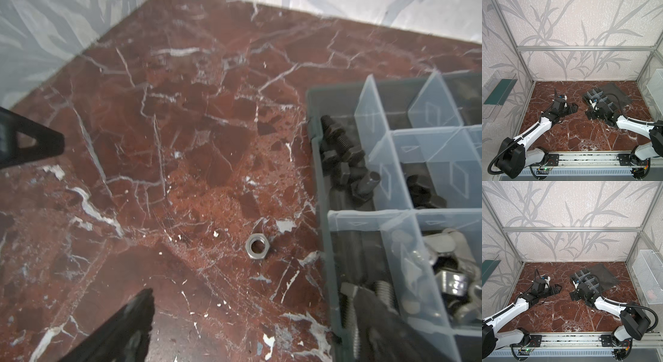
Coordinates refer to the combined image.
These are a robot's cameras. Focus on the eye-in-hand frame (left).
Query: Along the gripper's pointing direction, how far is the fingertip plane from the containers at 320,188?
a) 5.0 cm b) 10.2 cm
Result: b
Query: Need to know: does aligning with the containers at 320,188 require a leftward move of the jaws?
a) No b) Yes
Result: a
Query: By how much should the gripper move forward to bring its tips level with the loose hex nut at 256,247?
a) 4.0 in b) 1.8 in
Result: a
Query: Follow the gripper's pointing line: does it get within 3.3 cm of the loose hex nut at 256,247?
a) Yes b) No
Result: b
